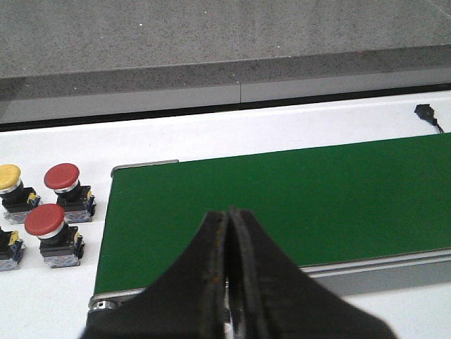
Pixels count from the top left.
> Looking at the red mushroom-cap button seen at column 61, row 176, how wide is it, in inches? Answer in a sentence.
The red mushroom-cap button seen at column 61, row 176 measures 1.4in across.
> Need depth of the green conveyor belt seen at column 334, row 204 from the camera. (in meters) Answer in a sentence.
The z-distance from the camera to the green conveyor belt seen at column 334, row 204 is 0.358m.
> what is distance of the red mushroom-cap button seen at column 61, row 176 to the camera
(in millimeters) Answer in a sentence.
Looking through the camera, the red mushroom-cap button seen at column 61, row 176 is about 393mm away.
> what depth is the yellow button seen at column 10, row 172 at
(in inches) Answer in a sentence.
The estimated depth of the yellow button seen at column 10, row 172 from the camera is 15.7in.
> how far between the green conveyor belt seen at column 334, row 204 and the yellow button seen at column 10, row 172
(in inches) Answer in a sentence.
The distance separating the green conveyor belt seen at column 334, row 204 and the yellow button seen at column 10, row 172 is roughly 14.3in.
